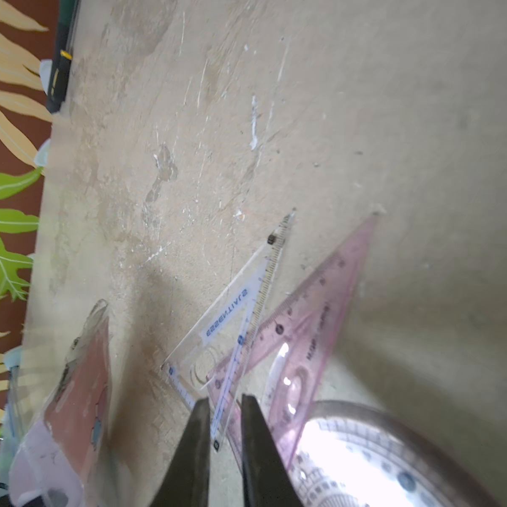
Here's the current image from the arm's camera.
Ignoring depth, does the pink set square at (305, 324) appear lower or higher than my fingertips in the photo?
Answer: higher
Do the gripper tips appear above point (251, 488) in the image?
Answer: yes
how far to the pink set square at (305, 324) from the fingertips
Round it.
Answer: 2 inches
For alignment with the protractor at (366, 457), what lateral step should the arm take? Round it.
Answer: right 2 inches
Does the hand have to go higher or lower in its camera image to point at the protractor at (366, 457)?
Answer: down
